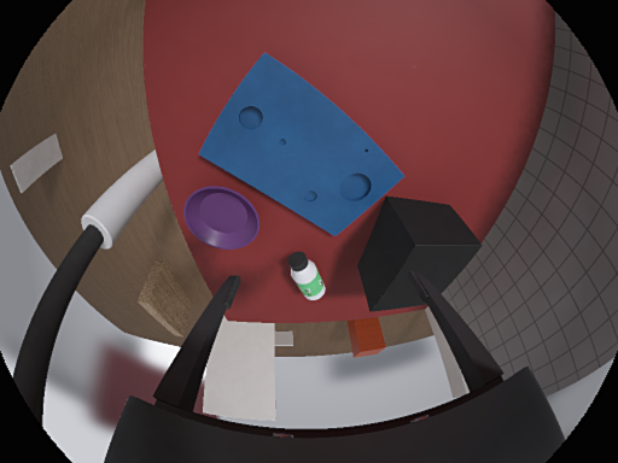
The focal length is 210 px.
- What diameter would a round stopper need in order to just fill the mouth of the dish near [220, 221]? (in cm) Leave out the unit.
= 10.2
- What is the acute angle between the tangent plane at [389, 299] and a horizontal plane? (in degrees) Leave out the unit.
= 1
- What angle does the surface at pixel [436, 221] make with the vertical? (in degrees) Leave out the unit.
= 0
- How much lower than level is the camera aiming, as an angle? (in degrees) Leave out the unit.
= 48
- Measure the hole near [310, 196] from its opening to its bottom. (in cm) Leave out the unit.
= 0.4
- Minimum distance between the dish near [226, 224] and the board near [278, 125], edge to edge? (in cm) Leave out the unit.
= 1.5
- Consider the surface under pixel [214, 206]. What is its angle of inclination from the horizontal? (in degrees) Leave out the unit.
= 0
